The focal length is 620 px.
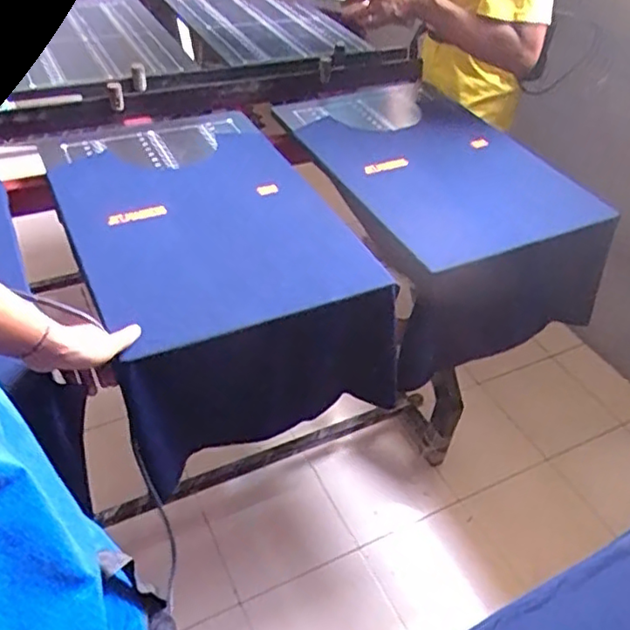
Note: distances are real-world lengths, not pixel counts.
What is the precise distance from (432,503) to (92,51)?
150.5 centimetres

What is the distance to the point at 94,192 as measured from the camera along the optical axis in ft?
3.576

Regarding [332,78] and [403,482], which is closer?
[332,78]

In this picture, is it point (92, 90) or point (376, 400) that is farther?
point (92, 90)

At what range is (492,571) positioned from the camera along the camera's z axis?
1662 mm

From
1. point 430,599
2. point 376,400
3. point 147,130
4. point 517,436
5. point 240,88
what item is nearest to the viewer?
point 376,400

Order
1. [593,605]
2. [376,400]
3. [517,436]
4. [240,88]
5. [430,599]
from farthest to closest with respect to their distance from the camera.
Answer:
[517,436] > [430,599] > [240,88] > [376,400] > [593,605]

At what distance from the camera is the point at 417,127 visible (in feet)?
4.557

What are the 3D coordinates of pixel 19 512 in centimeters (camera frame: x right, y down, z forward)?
(-16.0, 10.7, 33.5)

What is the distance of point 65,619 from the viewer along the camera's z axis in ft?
1.175

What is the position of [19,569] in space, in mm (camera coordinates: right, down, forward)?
(-160, 138, 336)

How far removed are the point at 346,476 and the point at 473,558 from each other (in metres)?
0.392

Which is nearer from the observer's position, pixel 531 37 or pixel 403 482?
pixel 531 37

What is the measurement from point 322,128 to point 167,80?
400 millimetres

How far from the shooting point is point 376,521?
1.619 metres

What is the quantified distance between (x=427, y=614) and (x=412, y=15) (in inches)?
57.66

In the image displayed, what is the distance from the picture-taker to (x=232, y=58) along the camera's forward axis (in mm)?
1667

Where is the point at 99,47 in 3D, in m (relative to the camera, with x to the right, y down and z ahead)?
(-0.565, -0.702, 1.625)

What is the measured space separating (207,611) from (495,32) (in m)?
1.434

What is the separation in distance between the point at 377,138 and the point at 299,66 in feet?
1.296

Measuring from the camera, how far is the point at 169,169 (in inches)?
45.14

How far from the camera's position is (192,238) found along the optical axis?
0.987 m

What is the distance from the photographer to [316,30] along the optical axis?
1850 millimetres
